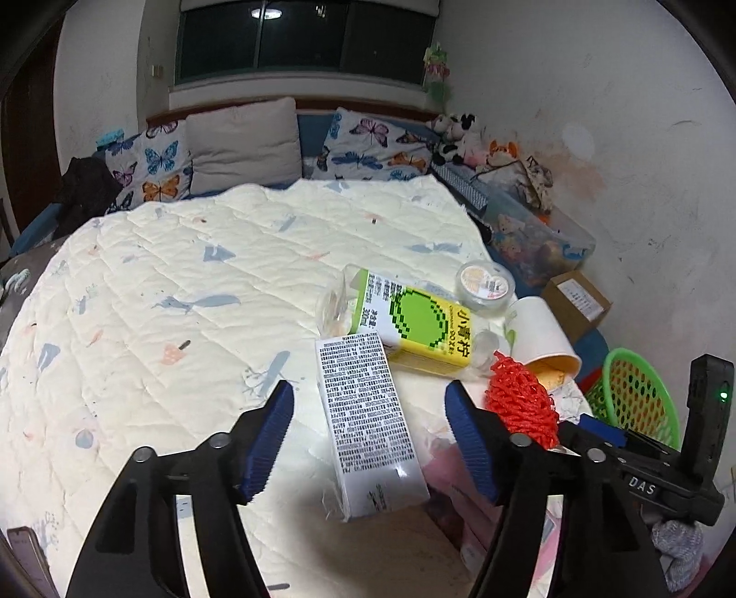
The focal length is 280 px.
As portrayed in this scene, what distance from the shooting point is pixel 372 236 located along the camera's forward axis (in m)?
0.396

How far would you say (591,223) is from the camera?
81.6cm

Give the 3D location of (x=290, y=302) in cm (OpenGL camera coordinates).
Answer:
(-7.8, 1.1, -28.3)

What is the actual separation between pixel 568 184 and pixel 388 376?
4.105ft

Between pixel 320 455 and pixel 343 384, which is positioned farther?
pixel 320 455

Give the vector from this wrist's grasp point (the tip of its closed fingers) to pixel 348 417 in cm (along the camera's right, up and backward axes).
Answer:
(-0.9, -1.9, -0.9)

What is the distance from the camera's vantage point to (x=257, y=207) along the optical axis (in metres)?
0.419

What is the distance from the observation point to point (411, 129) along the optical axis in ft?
4.629

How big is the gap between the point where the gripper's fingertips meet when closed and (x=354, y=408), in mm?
20

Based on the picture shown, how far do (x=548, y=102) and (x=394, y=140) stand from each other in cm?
84.6

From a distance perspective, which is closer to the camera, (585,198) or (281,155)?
(585,198)

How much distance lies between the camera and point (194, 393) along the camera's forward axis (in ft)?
0.639

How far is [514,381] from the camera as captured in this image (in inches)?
7.35

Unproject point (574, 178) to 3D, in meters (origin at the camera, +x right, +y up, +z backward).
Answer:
(0.862, 0.560, -0.840)

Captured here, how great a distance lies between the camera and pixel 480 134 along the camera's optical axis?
1.293m

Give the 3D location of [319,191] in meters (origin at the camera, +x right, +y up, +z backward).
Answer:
(-0.084, 0.215, -0.465)

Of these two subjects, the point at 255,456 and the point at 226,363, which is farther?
the point at 226,363

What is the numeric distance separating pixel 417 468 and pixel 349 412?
0.151 ft

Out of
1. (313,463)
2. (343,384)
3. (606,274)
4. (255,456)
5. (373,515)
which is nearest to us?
(255,456)

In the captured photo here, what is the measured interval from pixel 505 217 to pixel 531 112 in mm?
665

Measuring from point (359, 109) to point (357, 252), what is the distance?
1.690 meters

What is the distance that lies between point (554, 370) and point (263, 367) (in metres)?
0.272

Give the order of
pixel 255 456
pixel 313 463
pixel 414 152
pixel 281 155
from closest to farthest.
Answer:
pixel 255 456 < pixel 313 463 < pixel 281 155 < pixel 414 152

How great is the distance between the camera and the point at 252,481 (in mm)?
65

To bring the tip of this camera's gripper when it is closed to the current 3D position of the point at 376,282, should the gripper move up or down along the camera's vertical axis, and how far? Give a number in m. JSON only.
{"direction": "up", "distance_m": 0.056}

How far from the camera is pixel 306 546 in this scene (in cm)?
13.2

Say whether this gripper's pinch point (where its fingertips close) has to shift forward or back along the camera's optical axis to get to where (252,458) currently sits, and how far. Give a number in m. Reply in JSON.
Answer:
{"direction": "back", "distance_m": 0.061}
